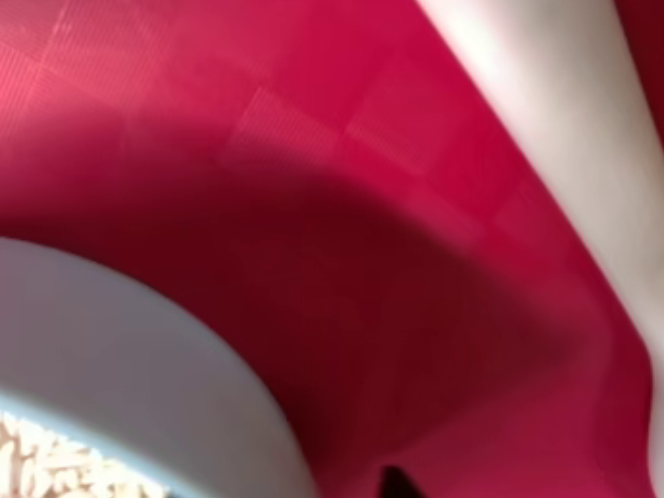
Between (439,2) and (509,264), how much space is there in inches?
1.52

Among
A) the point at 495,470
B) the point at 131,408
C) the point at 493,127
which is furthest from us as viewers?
the point at 495,470

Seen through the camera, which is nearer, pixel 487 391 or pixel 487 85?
pixel 487 85

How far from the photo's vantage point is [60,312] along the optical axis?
0.072m

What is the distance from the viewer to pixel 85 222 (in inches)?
3.37

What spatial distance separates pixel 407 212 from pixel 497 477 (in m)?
0.052

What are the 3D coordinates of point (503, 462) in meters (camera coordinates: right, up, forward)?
(0.029, -0.037, 0.106)

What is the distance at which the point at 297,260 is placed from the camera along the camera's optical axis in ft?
0.295

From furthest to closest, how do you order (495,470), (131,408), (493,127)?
(495,470), (493,127), (131,408)

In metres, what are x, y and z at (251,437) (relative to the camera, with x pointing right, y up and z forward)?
(-0.010, -0.024, 0.078)

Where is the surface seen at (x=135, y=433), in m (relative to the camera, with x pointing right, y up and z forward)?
(-0.020, -0.019, 0.062)

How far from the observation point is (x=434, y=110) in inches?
3.28

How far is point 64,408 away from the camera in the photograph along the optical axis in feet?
0.195

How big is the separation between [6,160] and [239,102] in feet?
0.106

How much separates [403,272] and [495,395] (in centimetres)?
2.7

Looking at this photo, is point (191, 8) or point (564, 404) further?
point (564, 404)

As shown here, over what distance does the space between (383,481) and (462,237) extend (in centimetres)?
3.6

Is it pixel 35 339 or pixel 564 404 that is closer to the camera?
pixel 35 339

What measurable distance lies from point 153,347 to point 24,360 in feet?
0.055

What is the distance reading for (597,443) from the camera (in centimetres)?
10.6

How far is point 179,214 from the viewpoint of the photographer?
86 mm

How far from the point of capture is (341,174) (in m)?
0.086

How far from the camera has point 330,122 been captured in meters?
0.083
